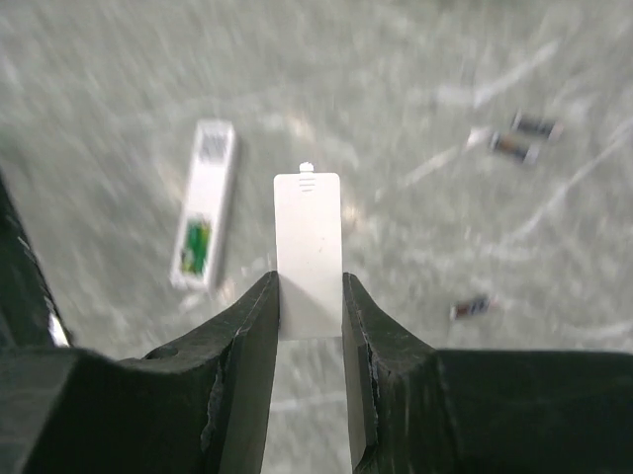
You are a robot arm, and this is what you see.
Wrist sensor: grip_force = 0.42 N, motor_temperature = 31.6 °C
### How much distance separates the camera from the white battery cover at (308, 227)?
5.5in

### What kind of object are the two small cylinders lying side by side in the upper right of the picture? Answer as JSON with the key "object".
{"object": "battery"}

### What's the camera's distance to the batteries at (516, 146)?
13.9in

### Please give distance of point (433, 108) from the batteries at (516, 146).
3.3in

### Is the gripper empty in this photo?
No

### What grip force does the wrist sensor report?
The wrist sensor reports a grip force of 0.42 N.

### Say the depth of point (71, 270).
14.3in

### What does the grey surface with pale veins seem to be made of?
Marble or similar stone

